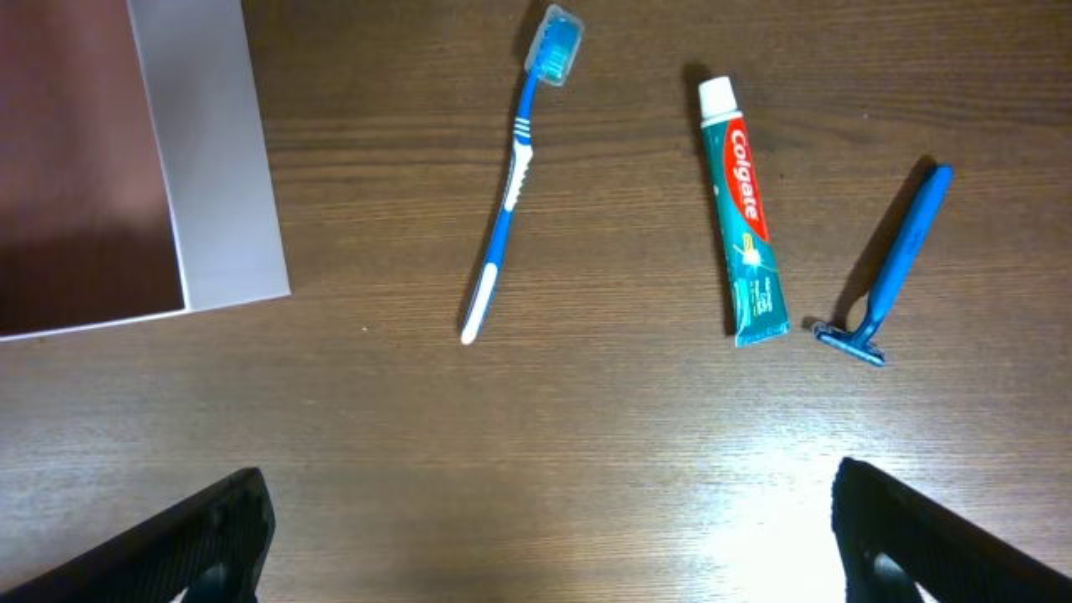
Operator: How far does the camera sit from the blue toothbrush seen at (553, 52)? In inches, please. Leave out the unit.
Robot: 11.6
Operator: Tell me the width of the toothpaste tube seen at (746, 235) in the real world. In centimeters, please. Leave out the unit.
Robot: 2.2
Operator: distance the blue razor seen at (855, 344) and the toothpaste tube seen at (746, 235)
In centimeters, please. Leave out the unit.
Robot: 8.9
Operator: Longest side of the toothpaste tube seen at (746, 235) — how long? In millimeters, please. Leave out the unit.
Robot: 145
